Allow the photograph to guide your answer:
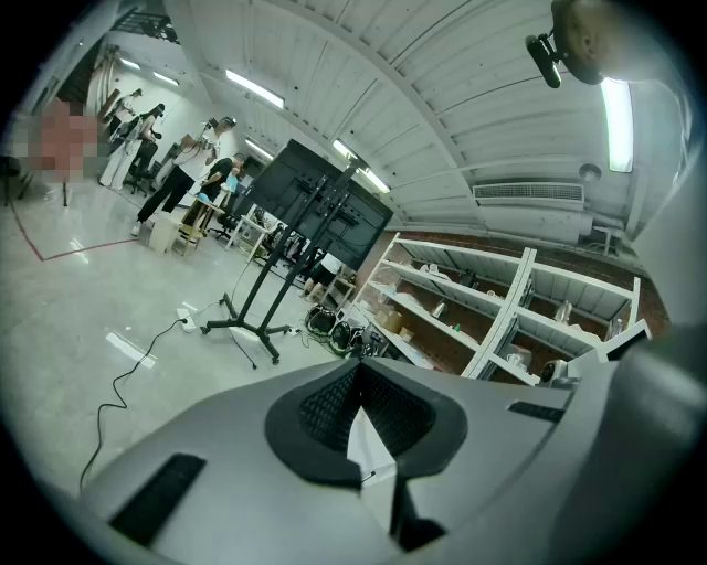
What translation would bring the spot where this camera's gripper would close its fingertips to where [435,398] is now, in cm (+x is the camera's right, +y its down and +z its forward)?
(2.6, -0.3, -5.2)

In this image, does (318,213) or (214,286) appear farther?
(214,286)

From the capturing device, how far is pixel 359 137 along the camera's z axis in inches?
90.83

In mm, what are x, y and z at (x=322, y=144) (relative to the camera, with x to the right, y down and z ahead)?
(-684, -2693, 2764)

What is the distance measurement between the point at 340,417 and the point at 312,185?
1.48m

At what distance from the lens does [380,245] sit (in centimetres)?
439.9

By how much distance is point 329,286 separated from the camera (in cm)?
400.1

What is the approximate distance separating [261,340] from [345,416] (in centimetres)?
158.9

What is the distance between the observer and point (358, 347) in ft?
6.02

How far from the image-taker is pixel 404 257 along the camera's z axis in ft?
11.15

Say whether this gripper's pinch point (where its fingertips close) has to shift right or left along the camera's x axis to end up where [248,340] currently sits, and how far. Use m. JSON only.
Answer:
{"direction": "left", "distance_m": 0.924}

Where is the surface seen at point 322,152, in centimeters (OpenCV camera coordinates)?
(-75.4, -277.4, 312.3)

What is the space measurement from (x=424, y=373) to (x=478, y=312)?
2343 mm

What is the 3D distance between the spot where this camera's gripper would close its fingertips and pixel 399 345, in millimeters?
1798

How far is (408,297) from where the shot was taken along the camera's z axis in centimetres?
214.2

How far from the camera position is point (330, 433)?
0.07 m

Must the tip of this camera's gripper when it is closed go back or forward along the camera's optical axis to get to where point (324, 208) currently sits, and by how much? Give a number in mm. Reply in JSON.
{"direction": "forward", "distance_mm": 1189}

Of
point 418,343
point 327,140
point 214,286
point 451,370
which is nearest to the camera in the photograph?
point 214,286

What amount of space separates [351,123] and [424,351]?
3641mm

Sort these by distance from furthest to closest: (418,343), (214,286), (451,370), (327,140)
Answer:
1. (327,140)
2. (418,343)
3. (451,370)
4. (214,286)

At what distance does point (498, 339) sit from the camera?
3.529 ft

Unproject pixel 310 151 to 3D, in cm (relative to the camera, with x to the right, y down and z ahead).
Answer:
(-42.0, -117.9, 130.0)

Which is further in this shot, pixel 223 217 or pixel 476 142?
pixel 223 217

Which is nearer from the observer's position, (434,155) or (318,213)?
(318,213)

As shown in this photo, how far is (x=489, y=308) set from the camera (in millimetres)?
1464

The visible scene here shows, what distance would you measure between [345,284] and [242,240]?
9.112 ft

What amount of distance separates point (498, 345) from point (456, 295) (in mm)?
789
